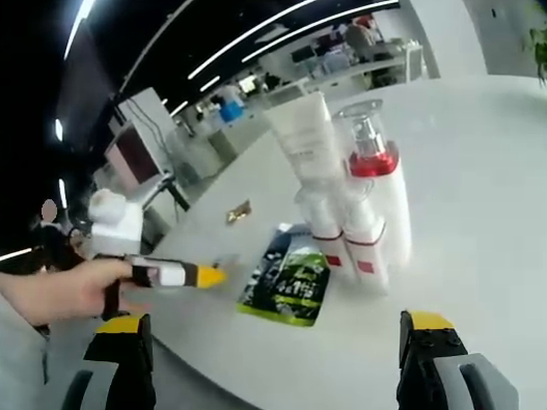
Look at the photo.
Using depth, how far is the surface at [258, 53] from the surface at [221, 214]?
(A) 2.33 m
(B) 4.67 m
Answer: B
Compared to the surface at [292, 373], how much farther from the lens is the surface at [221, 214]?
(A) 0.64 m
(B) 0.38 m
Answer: B
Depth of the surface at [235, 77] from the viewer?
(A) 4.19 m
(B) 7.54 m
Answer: A
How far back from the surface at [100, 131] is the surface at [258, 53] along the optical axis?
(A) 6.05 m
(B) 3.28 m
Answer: B
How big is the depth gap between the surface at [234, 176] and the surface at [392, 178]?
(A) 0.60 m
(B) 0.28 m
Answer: A
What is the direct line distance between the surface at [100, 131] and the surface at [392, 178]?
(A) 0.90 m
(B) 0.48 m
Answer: A
